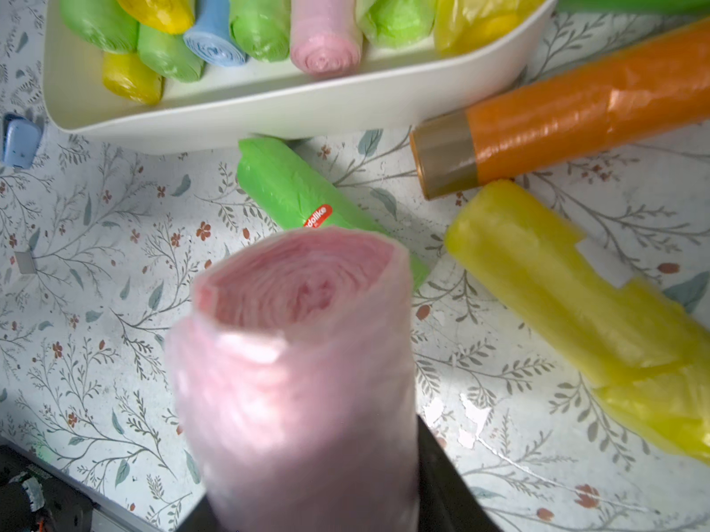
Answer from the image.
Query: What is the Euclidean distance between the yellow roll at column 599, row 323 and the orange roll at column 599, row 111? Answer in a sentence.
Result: The real-world distance between the yellow roll at column 599, row 323 and the orange roll at column 599, row 111 is approximately 9 cm.
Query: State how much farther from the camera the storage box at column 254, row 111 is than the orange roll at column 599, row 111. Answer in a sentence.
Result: Along the depth axis, the storage box at column 254, row 111 lies beyond the orange roll at column 599, row 111 by 3 cm.
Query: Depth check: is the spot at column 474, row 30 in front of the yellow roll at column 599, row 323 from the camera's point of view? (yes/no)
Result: no
